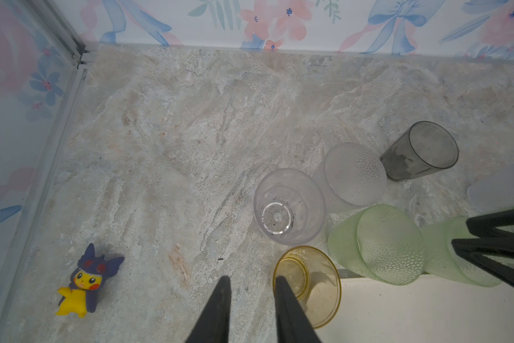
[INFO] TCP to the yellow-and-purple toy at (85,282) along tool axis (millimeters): 92
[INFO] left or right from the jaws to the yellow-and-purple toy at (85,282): left
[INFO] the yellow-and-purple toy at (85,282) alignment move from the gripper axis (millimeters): left by 199, down by 121
